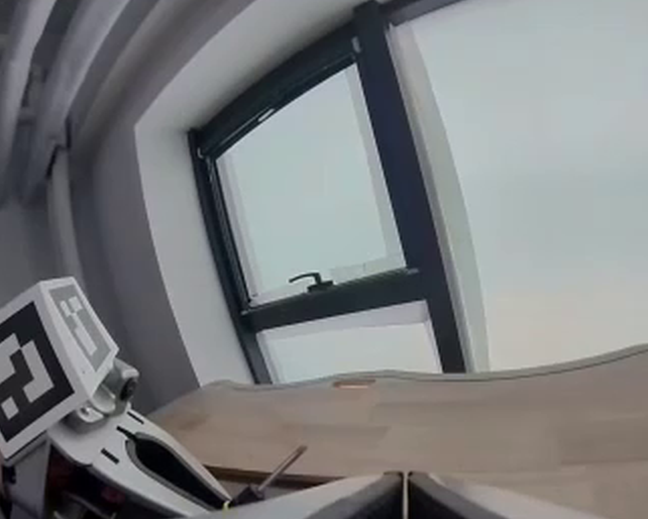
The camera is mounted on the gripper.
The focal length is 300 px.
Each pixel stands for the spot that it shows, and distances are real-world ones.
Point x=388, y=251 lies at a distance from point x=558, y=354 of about 0.64 m.
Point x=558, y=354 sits 0.70 m from the camera.
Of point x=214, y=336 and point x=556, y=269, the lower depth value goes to point x=556, y=269.
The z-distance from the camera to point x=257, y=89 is 1.20 m.
